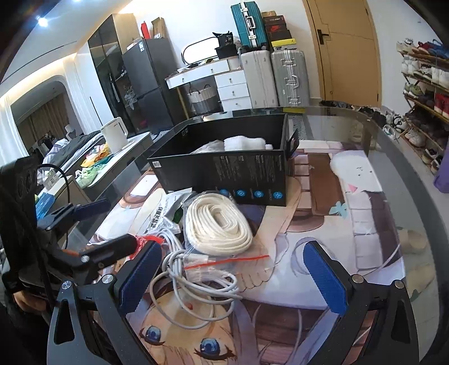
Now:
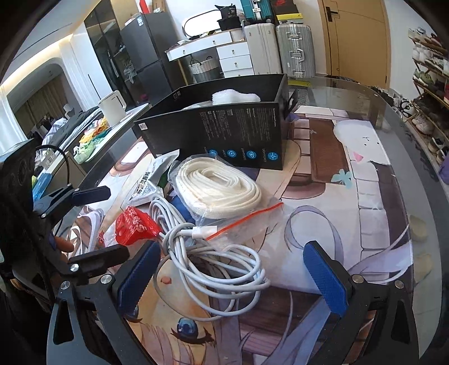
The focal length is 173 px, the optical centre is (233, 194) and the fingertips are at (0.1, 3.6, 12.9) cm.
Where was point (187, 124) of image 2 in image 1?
[200, 165]
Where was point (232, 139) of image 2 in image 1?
[242, 180]
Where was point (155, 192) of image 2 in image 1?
[170, 227]
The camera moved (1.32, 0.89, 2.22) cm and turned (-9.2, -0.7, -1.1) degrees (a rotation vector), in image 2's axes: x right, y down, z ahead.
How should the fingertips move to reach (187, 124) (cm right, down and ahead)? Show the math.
Match in image 1: (200, 165)
Lens distortion: too large to triangulate
Estimated depth ~ 16.1 cm
Right of the camera ~ -4.7 cm
Down from the camera ~ -7.2 cm
Offset = (right, down, depth) - fingertips = (-4.7, -7.2, 16.1) - (0.1, 3.6, 12.9) = (-4.8, -10.8, 3.2) cm
Between the fingers? no
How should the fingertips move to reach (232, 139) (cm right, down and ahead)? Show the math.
Match in image 1: (242, 180)
Lens distortion: too large to triangulate
Estimated depth ~ 16.0 cm
Right of the camera ~ 0.0 cm
Down from the camera ~ -5.3 cm
Offset = (right, down, depth) - fingertips = (0.0, -5.3, 16.0) - (0.1, 3.6, 12.9) = (-0.1, -8.9, 3.1) cm
Between the fingers? no
